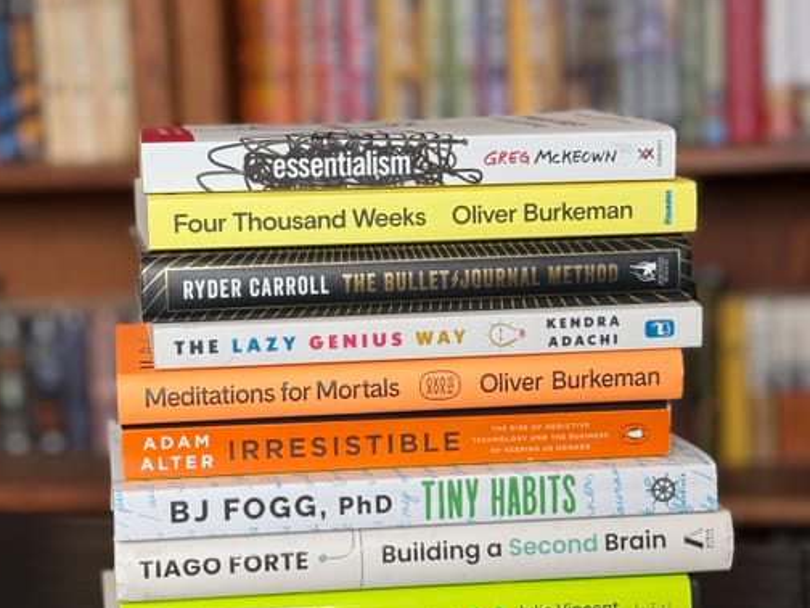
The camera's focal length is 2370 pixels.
A grasp on the orange book spine at (386, 382) requires a jaw opening of about 2 cm.
The span of the orange book spine at (386, 382) along its longest direction is 23 cm.
